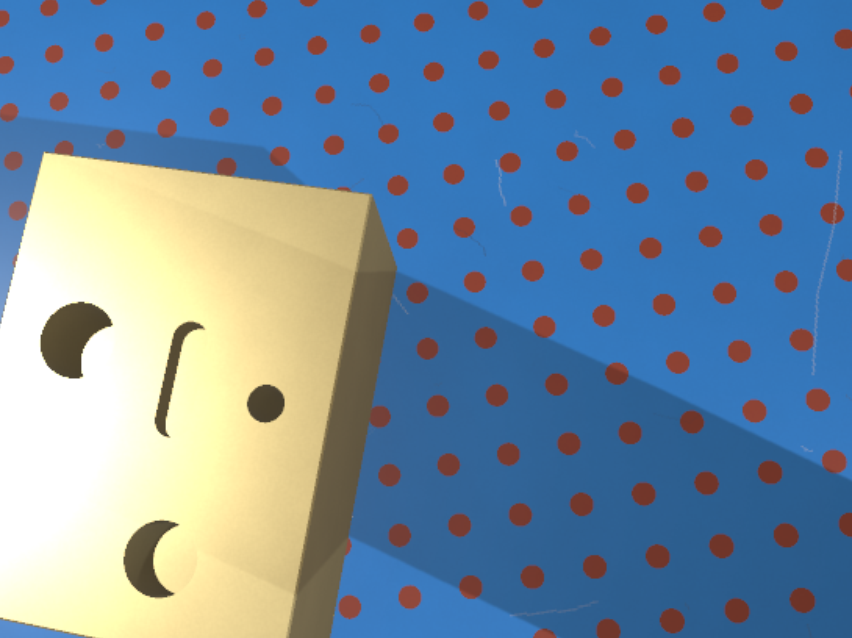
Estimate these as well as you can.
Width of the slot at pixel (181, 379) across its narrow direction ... 9 mm
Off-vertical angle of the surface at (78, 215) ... 90°
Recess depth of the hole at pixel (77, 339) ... 26 mm
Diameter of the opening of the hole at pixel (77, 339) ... 19 mm
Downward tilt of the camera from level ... 76°
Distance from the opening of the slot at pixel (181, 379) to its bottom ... 8 mm
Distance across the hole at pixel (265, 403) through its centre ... 9 mm
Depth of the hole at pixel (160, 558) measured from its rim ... 21 mm
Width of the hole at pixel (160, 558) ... 17 mm
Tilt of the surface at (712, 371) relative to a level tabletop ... 0°
